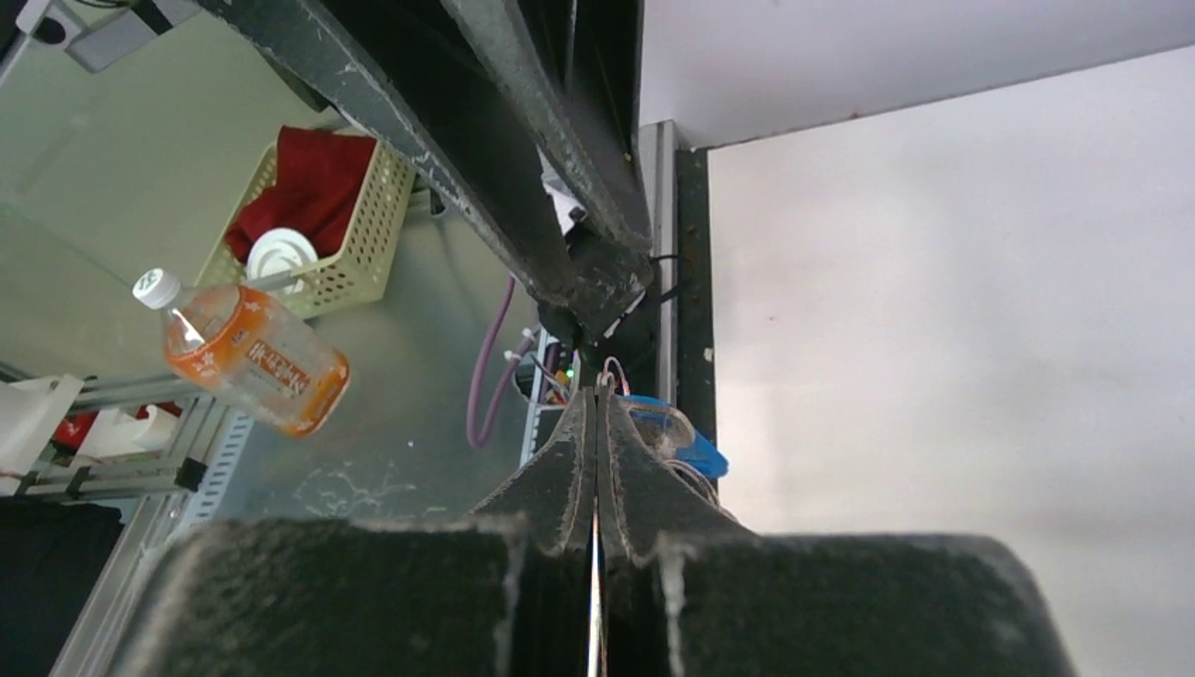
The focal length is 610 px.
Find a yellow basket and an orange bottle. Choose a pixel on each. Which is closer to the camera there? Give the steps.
Yellow basket: pixel (345, 275), depth ≈ 65.7 cm
Orange bottle: pixel (243, 349), depth ≈ 52.2 cm
Depths: 52.2 < 65.7
Closer to the camera: orange bottle
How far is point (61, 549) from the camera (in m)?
0.660
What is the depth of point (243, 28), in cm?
12.8
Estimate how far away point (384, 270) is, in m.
0.703
